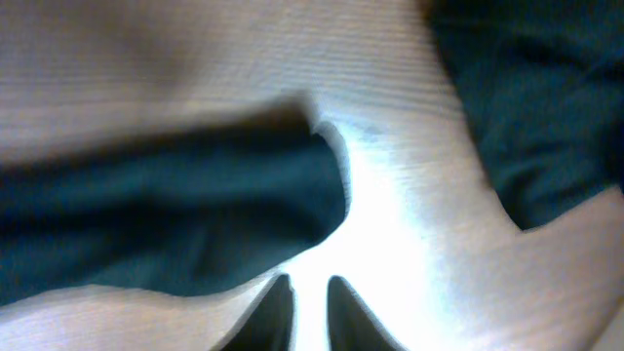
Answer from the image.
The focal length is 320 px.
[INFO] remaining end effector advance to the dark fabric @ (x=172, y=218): 0.043 m.
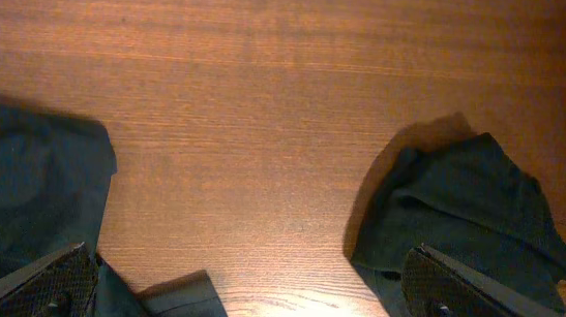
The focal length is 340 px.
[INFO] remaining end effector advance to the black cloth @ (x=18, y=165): 0.217 m.
